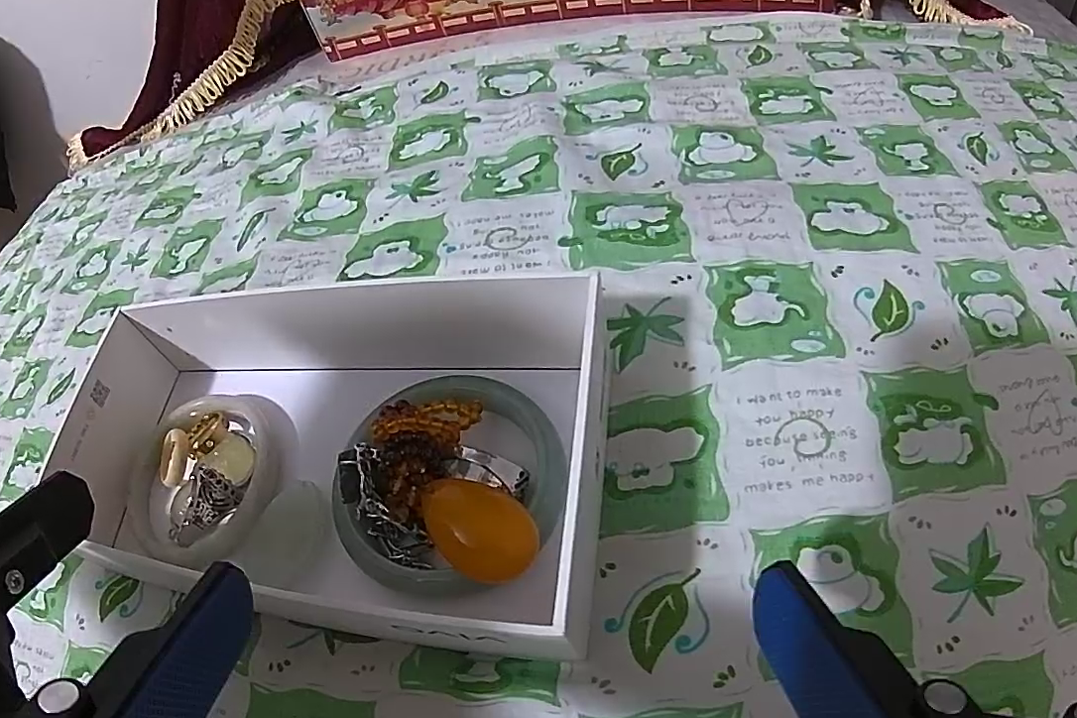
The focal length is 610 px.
nearer item, the orange oval stone vs the white open box	The orange oval stone
the white open box seen at [349, 326] / the orange oval stone seen at [480, 532] distance	0.084 m
the orange oval stone real-world length	0.033 m
